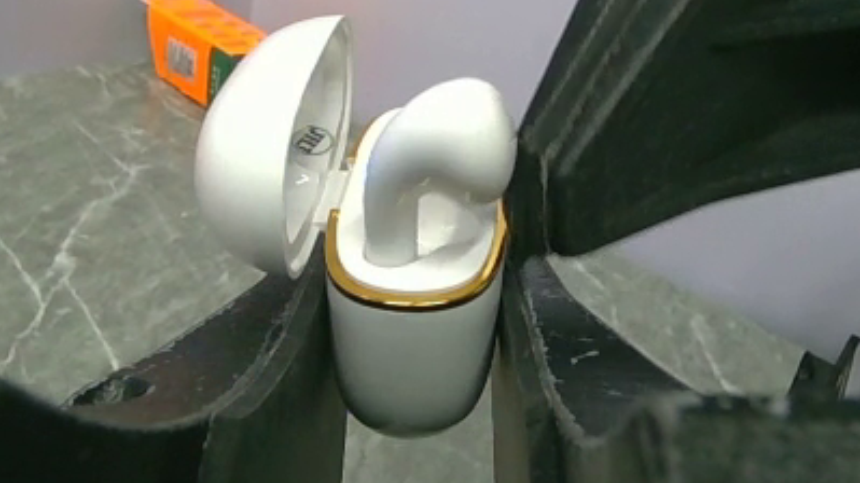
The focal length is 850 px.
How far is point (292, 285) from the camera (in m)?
0.110
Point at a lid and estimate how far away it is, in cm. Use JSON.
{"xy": [276, 128], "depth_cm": 10.2}
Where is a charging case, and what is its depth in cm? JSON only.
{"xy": [281, 182], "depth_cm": 9.8}
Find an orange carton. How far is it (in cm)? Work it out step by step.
Pixel: (199, 42)
Edges: (162, 76), (212, 5)
Span in the image = sqrt((212 - 162)^2 + (76 - 5)^2) = 87 px
Physical span: about 8.7 cm
Distance from the camera = focal length * physical span / span in the image = 850 * 8.7 / 87 = 85.0 cm
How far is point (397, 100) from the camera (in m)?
0.901
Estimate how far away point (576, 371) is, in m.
0.082
